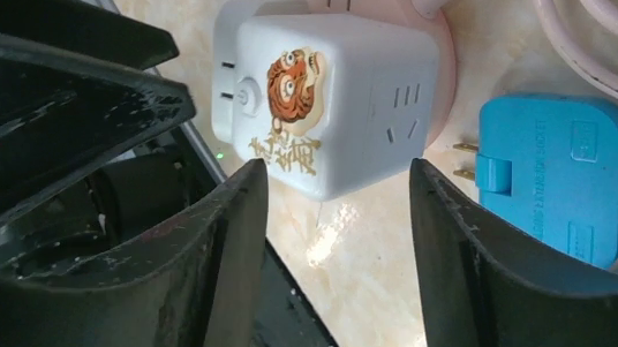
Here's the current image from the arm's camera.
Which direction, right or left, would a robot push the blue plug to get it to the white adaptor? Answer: Left.
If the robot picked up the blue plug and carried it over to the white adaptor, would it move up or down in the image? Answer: Up.
